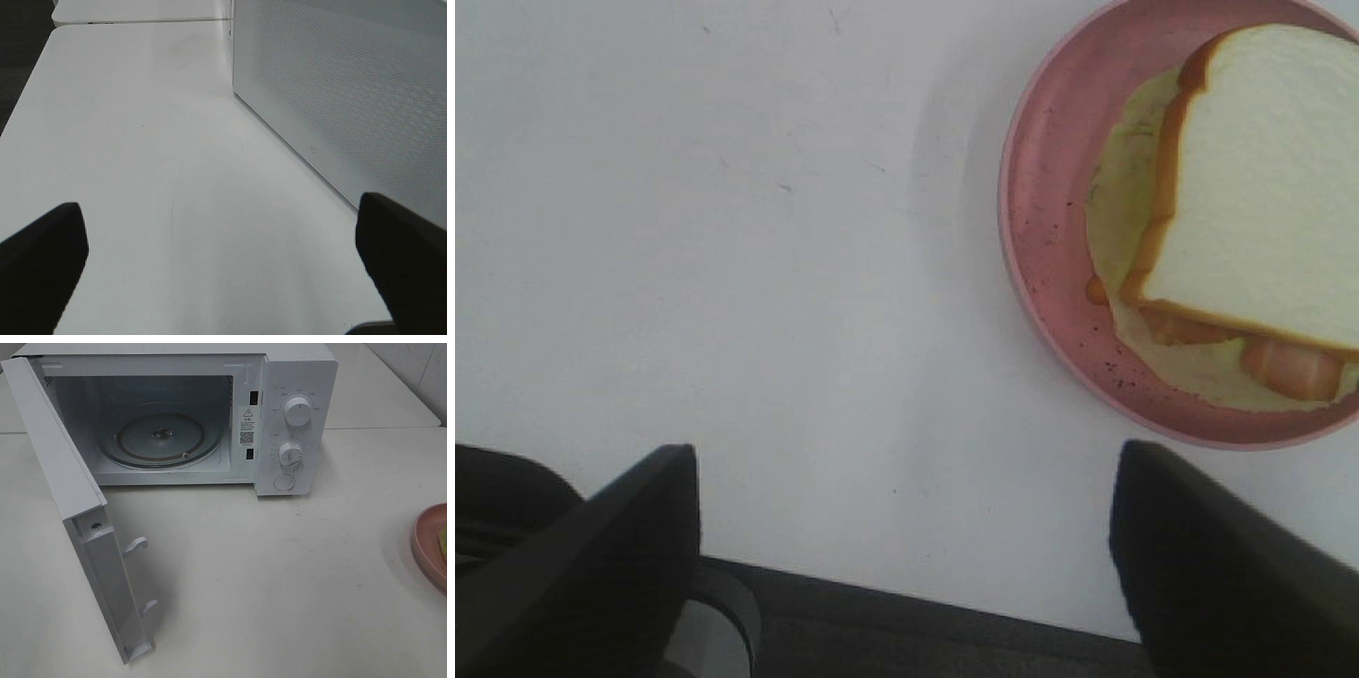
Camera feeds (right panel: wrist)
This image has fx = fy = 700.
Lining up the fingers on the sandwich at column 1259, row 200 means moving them 15 centimeters right and 1 centimeter up.
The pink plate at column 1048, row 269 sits 22 centimeters from the gripper's fingertips.
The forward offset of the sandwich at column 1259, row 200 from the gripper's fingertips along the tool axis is 18 centimeters.
